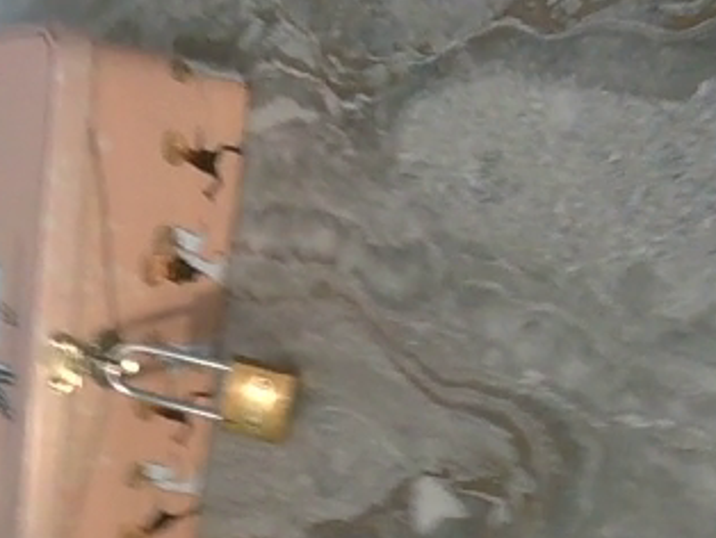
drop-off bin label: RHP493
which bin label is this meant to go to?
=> It should go to the bin labelled RHP493.
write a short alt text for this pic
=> A brass padlock hangs from a pink illustrated box on a grey marbled surface.
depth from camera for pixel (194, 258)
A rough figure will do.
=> 37 centimetres.
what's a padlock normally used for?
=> locking things shut
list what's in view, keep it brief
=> padlock, pink illustrated box, grey marbled surface
